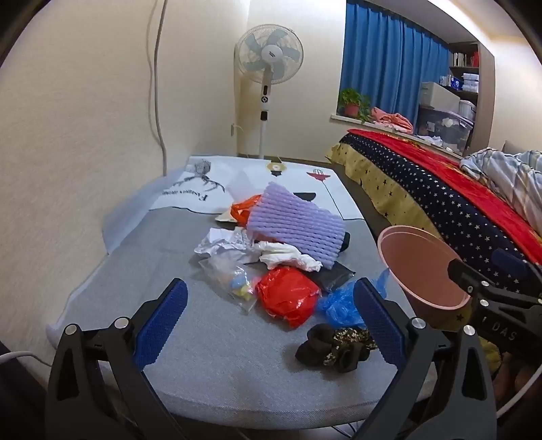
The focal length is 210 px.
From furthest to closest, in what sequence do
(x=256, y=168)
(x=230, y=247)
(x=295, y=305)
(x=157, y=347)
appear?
(x=256, y=168) → (x=230, y=247) → (x=295, y=305) → (x=157, y=347)

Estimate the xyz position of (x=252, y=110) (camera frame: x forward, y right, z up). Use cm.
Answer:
(146.9, -14.7, 86.9)

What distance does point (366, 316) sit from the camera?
86mm

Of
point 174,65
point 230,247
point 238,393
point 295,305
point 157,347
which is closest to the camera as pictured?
point 157,347

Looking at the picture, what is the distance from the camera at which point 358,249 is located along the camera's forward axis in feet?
1.108

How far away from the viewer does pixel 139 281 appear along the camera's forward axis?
0.239 metres

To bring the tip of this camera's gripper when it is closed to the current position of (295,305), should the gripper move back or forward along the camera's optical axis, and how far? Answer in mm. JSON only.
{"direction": "forward", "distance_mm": 83}

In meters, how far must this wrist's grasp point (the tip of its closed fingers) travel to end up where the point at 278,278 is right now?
0.121

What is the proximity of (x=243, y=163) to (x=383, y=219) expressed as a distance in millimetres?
530

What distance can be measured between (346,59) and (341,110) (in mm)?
750

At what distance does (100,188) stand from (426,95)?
113.55 inches

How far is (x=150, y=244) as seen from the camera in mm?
305

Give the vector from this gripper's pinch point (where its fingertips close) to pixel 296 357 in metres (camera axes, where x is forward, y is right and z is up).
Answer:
(0.049, 0.026, -0.106)

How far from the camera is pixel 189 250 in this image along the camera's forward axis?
30.7cm

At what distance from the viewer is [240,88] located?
1.347 meters

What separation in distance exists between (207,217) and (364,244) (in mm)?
297

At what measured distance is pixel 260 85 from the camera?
4.506 feet

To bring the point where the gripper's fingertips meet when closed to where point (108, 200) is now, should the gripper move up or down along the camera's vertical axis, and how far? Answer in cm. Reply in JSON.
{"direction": "up", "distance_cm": 6.9}

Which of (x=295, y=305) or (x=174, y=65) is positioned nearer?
(x=295, y=305)

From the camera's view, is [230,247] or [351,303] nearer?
[351,303]

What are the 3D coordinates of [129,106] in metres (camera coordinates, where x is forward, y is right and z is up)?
(0.271, -0.256, 0.207)

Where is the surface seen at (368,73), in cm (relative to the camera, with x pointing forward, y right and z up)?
(173.7, 110.5, 167.3)

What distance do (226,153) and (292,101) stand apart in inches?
27.30

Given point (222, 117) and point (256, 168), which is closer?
point (256, 168)

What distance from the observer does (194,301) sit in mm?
231

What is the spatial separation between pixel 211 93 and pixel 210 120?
0.397 feet

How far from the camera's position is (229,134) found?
127.8 centimetres
